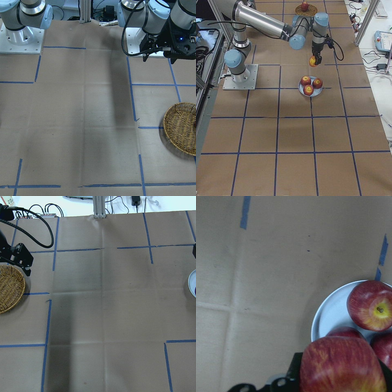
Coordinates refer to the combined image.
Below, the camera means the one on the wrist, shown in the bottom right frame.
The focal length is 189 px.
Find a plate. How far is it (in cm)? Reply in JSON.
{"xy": [330, 314], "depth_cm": 32.9}
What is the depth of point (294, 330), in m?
0.33
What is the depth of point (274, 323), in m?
0.33
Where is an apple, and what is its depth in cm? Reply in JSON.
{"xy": [342, 368], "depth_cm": 11.2}
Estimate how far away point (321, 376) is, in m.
0.11
